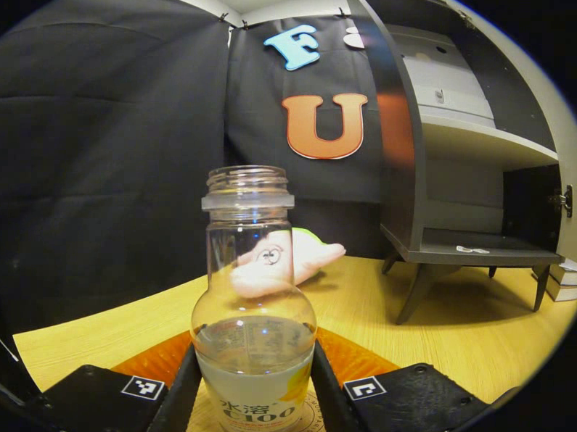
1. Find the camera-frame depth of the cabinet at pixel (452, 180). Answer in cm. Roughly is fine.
Approx. 43 centimetres
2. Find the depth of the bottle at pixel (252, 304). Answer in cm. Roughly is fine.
Approx. 9 centimetres
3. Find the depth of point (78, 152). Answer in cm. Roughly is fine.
Approx. 43 centimetres
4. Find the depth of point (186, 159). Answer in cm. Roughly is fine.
Approx. 69 centimetres
